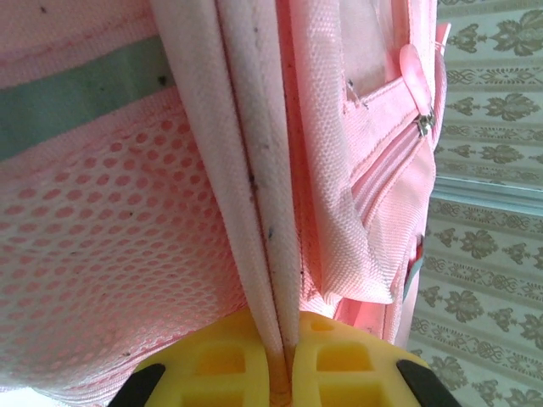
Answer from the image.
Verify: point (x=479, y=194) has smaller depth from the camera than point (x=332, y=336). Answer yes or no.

No

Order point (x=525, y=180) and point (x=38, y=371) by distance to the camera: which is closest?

Point (x=38, y=371)

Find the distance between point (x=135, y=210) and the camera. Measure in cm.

6.6 centimeters

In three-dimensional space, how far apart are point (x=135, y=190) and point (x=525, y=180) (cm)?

80.9 centimeters

